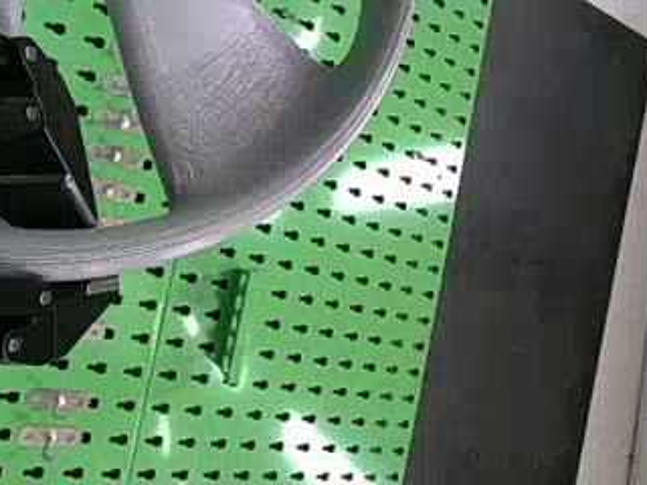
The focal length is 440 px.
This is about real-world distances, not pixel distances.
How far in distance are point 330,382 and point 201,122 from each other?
0.669 m

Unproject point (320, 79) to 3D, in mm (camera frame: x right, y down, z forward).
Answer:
(-2, -66, 177)

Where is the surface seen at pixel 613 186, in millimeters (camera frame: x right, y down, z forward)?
(746, -143, 1168)

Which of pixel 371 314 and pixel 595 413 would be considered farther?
pixel 595 413

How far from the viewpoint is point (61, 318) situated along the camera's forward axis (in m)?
0.117

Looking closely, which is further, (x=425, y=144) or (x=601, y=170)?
(x=601, y=170)

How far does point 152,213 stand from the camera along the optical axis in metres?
0.623

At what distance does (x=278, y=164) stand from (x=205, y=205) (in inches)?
1.18

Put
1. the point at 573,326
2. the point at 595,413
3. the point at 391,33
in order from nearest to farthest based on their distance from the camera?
the point at 391,33, the point at 573,326, the point at 595,413

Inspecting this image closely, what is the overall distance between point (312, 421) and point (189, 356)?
0.249 meters

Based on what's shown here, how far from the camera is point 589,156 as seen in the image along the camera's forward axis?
3.693 feet

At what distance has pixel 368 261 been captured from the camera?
30.85 inches

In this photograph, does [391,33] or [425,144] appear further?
[425,144]

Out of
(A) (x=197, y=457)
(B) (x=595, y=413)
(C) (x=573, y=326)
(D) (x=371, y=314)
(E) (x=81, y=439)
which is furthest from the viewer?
(B) (x=595, y=413)

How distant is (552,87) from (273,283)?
0.836 m

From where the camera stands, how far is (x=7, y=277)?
4.03 inches

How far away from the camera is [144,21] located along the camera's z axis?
0.443ft

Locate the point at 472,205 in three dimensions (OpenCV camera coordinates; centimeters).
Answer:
(32.2, -8.1, 97.5)

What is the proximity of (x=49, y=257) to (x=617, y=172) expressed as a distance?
136.4 cm

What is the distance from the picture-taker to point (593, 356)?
1.160 m

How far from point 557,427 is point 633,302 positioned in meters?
0.441

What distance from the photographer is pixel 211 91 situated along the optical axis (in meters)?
0.152

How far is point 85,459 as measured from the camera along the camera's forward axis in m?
0.586
